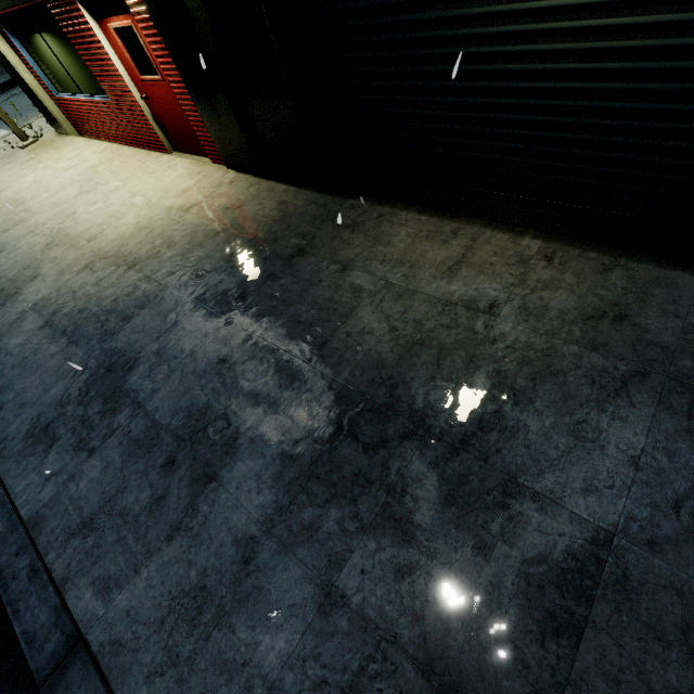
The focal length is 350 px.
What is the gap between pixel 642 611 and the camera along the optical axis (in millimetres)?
1866

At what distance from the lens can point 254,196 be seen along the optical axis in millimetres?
5395

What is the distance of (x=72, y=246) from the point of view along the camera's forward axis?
579 centimetres

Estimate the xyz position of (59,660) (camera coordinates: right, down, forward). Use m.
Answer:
(-1.93, 2.10, 2.32)

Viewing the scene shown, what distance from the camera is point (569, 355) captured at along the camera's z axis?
2.78 metres

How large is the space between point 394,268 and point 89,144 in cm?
966

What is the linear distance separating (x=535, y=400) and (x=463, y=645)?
164cm

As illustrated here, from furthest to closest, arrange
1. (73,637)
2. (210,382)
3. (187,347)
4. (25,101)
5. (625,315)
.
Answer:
(25,101)
(187,347)
(210,382)
(625,315)
(73,637)

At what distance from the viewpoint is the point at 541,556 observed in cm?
209

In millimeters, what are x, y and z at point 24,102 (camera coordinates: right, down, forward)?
(-14301, -10840, 15383)

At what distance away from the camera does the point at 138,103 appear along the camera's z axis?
6.73 meters

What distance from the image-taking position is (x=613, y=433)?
2391mm

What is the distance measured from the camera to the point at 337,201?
189 inches

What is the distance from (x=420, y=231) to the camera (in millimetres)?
4055

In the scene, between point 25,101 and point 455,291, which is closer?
point 455,291

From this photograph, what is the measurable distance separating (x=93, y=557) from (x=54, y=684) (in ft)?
2.34

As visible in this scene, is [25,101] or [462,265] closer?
[462,265]

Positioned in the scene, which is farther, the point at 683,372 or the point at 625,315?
the point at 625,315

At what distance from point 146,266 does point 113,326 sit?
3.60ft

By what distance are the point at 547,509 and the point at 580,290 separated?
6.43 ft

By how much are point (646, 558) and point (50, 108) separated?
1407 cm

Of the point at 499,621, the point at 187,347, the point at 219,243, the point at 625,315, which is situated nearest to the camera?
the point at 499,621

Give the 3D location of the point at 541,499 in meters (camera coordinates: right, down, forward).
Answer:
(1.27, 0.99, 2.26)
